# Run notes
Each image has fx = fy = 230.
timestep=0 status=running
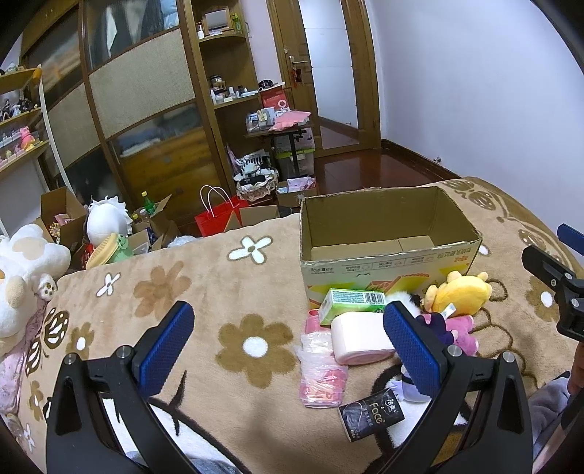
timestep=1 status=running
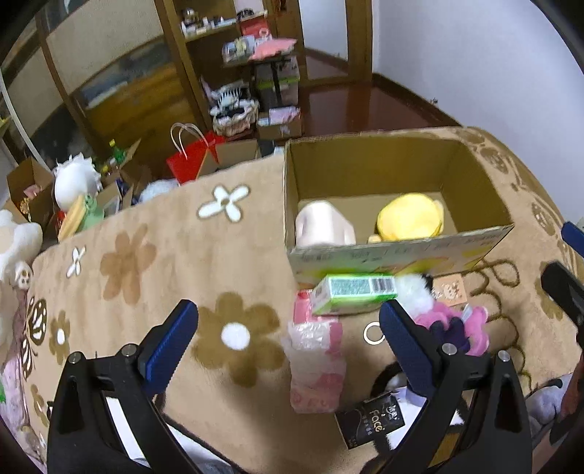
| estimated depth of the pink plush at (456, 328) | 141 mm |
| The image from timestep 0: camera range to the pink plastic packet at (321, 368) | 223 mm |
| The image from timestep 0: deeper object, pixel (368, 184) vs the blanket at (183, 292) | Pixel (368, 184) |
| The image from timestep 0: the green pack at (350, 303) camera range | 244 mm |
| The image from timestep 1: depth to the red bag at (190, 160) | 719 mm |
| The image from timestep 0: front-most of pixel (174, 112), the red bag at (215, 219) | The red bag at (215, 219) |
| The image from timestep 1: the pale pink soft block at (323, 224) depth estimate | 214 mm |
